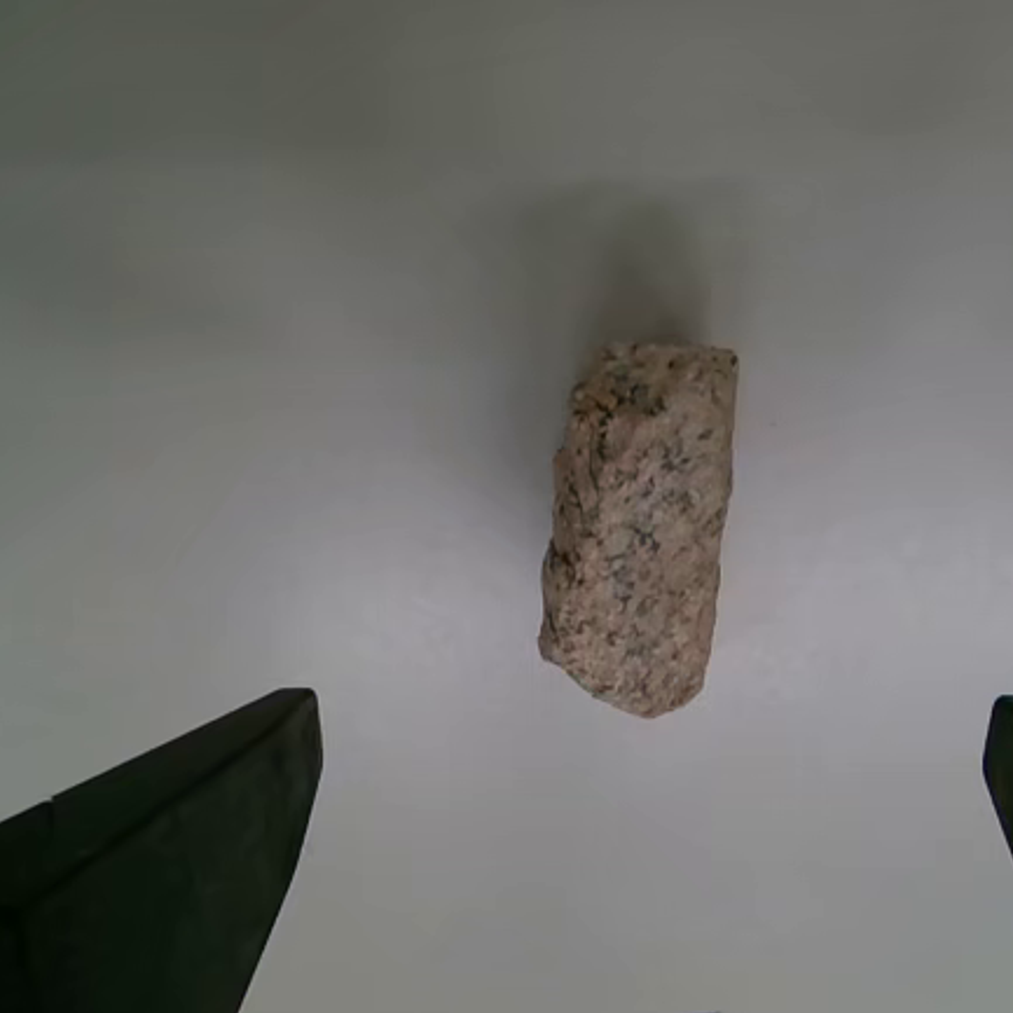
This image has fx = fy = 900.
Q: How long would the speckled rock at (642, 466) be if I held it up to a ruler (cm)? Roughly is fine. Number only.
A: 6
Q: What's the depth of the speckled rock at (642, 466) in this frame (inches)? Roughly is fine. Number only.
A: 5
